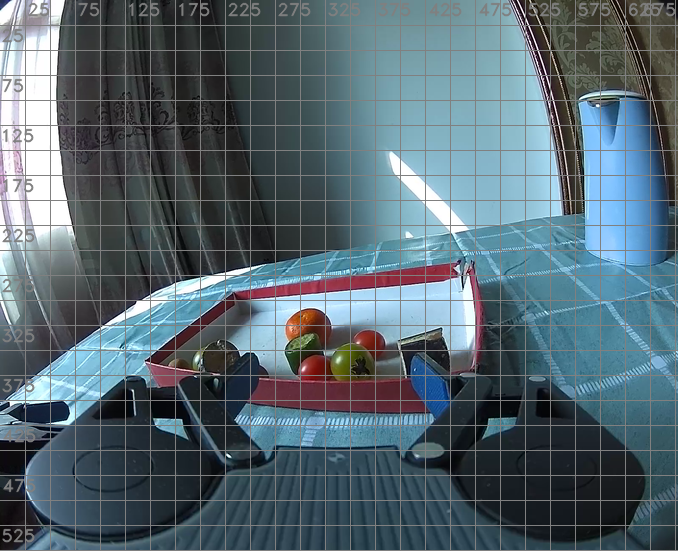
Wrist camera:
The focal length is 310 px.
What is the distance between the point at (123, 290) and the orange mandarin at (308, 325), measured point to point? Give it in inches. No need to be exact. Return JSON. {"answer_in": 37}
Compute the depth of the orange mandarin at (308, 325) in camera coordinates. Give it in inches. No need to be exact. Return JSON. {"answer_in": 12}
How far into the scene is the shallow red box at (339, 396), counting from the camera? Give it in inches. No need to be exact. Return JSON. {"answer_in": 8}
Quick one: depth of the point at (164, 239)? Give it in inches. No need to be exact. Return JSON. {"answer_in": 38}
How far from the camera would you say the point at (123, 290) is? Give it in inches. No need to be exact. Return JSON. {"answer_in": 36}
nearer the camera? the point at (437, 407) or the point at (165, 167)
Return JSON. {"answer": "point at (437, 407)"}
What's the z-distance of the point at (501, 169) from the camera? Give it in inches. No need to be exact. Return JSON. {"answer_in": 35}
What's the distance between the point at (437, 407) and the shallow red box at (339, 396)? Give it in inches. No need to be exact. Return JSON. {"answer_in": 5}
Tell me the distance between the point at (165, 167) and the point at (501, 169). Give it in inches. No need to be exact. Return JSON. {"answer_in": 46}
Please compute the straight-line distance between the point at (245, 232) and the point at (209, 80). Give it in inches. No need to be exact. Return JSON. {"answer_in": 30}
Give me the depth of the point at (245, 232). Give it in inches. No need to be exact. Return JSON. {"answer_in": 54}
